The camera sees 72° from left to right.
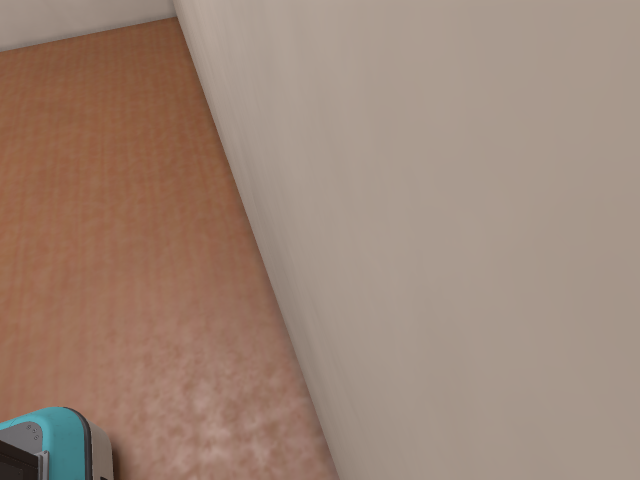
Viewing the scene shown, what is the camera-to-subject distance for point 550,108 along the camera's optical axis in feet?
0.300

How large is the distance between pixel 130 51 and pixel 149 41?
0.440 ft

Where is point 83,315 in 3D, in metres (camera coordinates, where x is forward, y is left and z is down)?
(1.410, 0.760, 0.243)

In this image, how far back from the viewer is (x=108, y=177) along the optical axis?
181.8 cm

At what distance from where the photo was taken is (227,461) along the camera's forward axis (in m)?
1.122

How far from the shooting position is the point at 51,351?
1.336 m

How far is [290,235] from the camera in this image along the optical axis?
1.883 ft

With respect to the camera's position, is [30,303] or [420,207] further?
[30,303]

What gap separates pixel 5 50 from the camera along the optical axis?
253.8cm

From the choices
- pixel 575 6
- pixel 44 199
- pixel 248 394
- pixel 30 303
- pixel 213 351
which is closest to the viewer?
pixel 575 6

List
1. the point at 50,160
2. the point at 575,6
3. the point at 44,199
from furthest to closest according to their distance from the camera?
the point at 50,160 → the point at 44,199 → the point at 575,6

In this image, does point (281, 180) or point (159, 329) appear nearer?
point (281, 180)

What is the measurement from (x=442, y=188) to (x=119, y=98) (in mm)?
2384

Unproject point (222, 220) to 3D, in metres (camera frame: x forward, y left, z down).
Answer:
(1.641, 0.365, -0.073)

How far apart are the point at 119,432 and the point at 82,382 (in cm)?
20.4

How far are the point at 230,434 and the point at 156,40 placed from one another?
2275mm

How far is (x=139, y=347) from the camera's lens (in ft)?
4.369

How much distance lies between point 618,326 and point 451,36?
0.081 meters

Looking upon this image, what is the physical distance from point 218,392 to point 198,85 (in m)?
1.597

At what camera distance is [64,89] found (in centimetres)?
225.3

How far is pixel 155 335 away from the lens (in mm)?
1355

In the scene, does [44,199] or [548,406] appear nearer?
[548,406]

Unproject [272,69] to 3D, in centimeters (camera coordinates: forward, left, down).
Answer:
(36.0, 3.9, -14.0)
